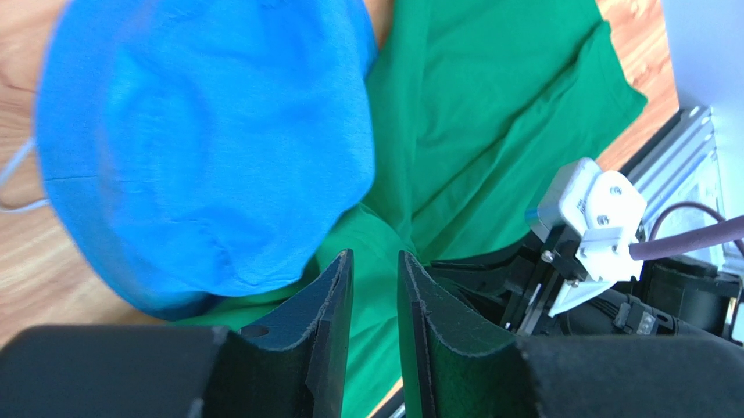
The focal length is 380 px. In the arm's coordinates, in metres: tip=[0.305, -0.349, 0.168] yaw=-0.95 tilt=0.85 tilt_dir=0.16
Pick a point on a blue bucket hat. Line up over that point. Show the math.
Blue bucket hat: pixel (205, 123)
Spot straight below the gripper: (296, 217)
Gap right in the picture ≈ -0.054 m
Gap up in the picture ≈ 0.061 m
Picture right, in the arm's axes = (cos(yaw), sin(yaw)) = (cos(-0.95), sin(-0.95)) = (0.582, -0.813)
Picture up, in the arm's axes = (-sin(yaw), cos(yaw)) = (0.813, 0.582)
Move = gap right × picture right + gap up × picture up = -0.054 × (0.582, -0.813) + 0.061 × (0.813, 0.582) = (0.018, 0.079) m
Goal = tip + move = (0.305, -0.349) + (0.018, 0.079) = (0.323, -0.270) m
Distance to move = √(0.018² + 0.079²) = 0.081 m
Lined up to begin with (within 0.02 m)? 0.081 ≥ 0.02, so no
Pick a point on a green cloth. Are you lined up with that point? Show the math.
Green cloth: pixel (504, 99)
Spot straight below the gripper: (296, 217)
Gap right in the picture ≈ 0.216 m
Gap up in the picture ≈ 0.100 m
Picture right, in the arm's axes = (cos(yaw), sin(yaw)) = (cos(-0.95), sin(-0.95)) = (0.582, -0.813)
Picture up, in the arm's axes = (-sin(yaw), cos(yaw)) = (0.813, 0.582)
Move = gap right × picture right + gap up × picture up = 0.216 × (0.582, -0.813) + 0.100 × (0.813, 0.582) = (0.207, -0.117) m
Goal = tip + move = (0.305, -0.349) + (0.207, -0.117) = (0.512, -0.466) m
Distance to move = √(0.207² + (-0.117)²) = 0.238 m
Lined up (within 0.02 m)? 0.238 ≥ 0.02, so no
